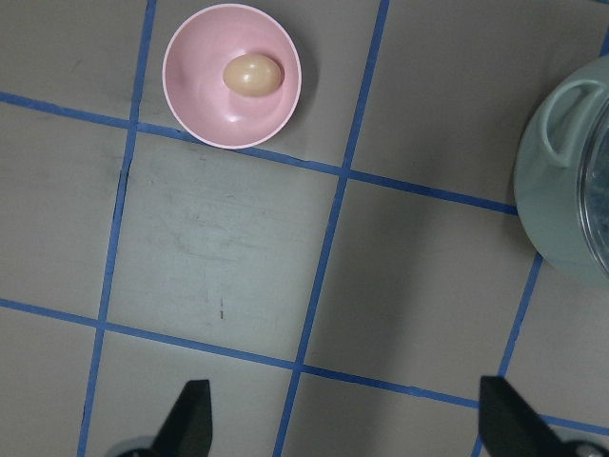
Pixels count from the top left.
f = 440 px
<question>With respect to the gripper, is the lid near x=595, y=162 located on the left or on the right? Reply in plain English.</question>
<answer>To grasp the lid near x=595, y=162, the jaws have to slide right.</answer>
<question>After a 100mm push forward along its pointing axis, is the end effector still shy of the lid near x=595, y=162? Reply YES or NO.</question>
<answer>YES</answer>
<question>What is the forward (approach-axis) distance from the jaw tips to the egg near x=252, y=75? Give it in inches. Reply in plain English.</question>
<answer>The forward distance from the fingertips along the gripper's pointing direction to the egg near x=252, y=75 is 12.0in.</answer>
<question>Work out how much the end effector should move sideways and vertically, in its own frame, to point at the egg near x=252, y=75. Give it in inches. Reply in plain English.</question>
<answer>To line the gripper up with the egg near x=252, y=75 in its own frame, it should move 2.7in to the left and 7.2in up.</answer>
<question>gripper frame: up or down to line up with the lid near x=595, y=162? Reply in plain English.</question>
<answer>For pointing at the lid near x=595, y=162, the required vertical shift in the gripper's frame is up.</answer>
